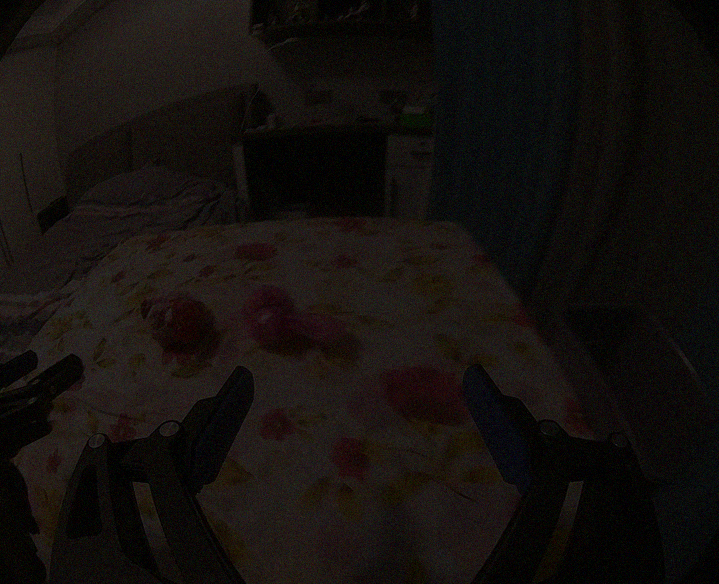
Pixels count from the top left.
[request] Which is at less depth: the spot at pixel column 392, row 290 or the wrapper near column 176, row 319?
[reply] The wrapper near column 176, row 319, I think.
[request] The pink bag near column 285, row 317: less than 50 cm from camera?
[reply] Yep.
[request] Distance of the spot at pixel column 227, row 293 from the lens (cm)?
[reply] Depth: 35.2 cm.
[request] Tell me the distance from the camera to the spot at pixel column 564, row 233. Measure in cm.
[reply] That's 39.9 cm.
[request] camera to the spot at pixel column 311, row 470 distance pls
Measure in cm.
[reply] Roughly 17.5 cm from the viewpoint.
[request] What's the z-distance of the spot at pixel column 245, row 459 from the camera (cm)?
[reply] Estimated at 17.7 cm.
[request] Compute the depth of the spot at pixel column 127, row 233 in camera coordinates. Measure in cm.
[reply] The spot at pixel column 127, row 233 sits about 88.5 cm away.
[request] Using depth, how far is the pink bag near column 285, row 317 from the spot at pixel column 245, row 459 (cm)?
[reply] Close to 13.6 cm.
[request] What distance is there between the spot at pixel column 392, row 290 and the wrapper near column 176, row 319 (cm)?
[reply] It's about 25.6 cm.
